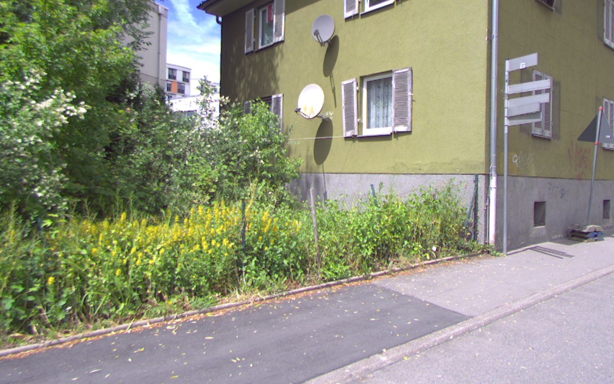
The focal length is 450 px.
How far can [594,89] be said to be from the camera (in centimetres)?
1158

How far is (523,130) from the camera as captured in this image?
29.6 ft

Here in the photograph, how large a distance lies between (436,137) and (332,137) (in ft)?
9.84

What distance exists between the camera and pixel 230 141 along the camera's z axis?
25.8 ft

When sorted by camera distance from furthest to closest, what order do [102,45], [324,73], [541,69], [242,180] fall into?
[324,73], [541,69], [242,180], [102,45]

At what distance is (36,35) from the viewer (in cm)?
531

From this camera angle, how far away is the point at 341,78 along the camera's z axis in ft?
35.8

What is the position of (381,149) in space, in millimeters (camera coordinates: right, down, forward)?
(1644, -895, 10035)

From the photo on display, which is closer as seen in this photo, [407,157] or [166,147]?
[166,147]

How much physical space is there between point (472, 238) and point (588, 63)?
639cm

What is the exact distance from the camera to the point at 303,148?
12025mm

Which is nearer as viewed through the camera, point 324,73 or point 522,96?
point 522,96

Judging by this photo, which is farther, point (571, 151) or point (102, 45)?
point (571, 151)

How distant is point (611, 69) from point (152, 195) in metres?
12.5

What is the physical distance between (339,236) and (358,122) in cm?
448

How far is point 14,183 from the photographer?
4564 millimetres

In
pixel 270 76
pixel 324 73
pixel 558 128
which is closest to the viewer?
pixel 558 128

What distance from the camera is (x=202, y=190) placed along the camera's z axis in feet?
22.7

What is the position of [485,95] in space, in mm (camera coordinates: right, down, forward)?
(3220, -1677, 8118)

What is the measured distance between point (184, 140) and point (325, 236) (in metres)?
3.21

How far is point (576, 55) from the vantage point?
35.2 ft

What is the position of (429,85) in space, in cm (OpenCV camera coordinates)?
(244, -206, 901)

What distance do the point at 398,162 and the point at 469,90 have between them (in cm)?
205
